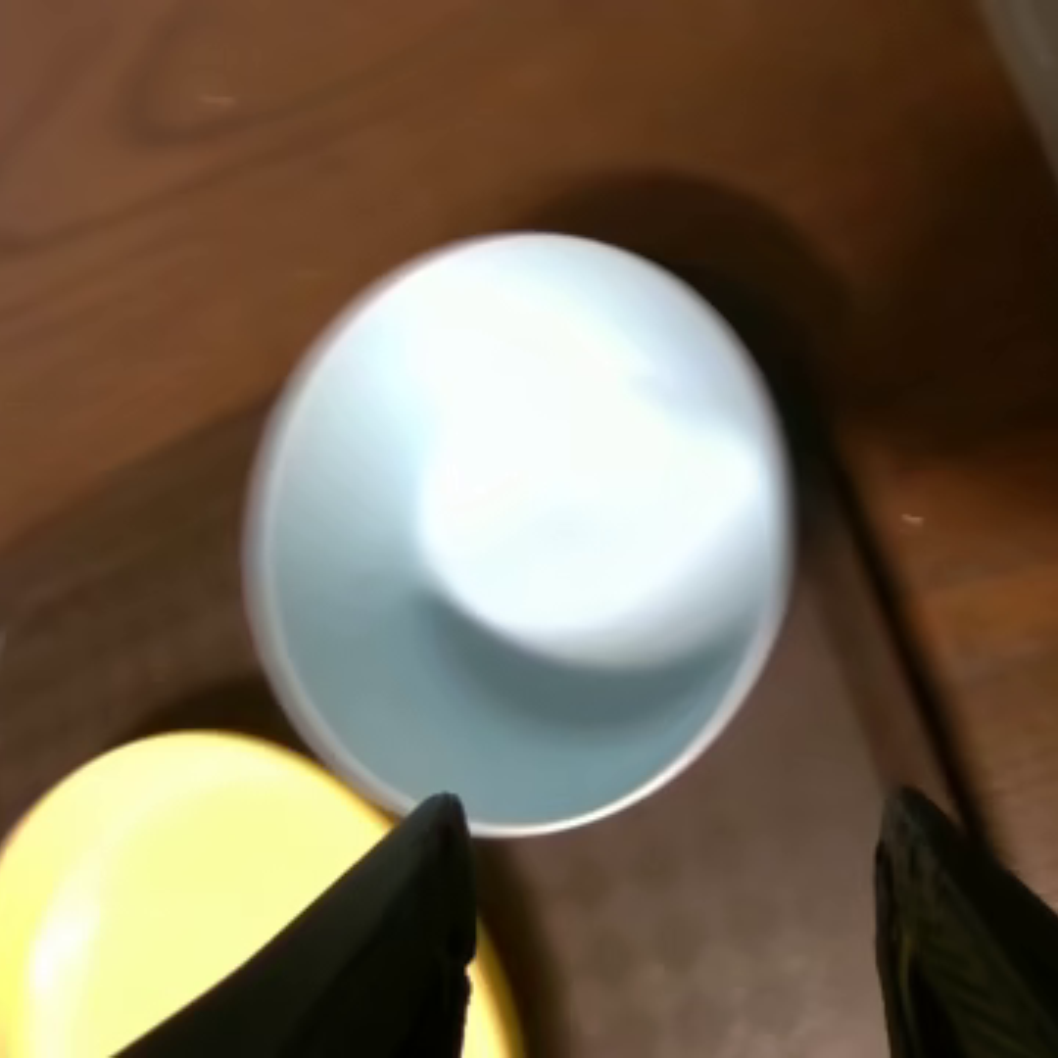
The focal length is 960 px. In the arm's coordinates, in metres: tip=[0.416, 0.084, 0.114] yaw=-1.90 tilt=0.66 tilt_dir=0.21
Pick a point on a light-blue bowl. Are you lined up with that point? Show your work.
Light-blue bowl: at (433, 709)
Spot straight below the gripper: (859, 752)
Error right in the image ≈ -0.097 m
Error up in the image ≈ 0.007 m
Image right, in the arm's axes = (cos(yaw), sin(yaw)) = (cos(-1.90), sin(-1.90)) = (-0.323, -0.946)
Image up, in the arm's axes = (-sin(yaw), cos(yaw)) = (0.946, -0.323)
Move = error right · image right + error up · image up = -0.097 · (-0.323, -0.946) + 0.007 · (0.946, -0.323) = (0.038, 0.090) m
New position = tip + move = (0.416, 0.084) + (0.038, 0.090) = (0.454, 0.174) m
Length of the move = √(0.038² + 0.090²) = 0.098 m
Lined up (within 0.02 m)? 0.098 ≥ 0.02, so no
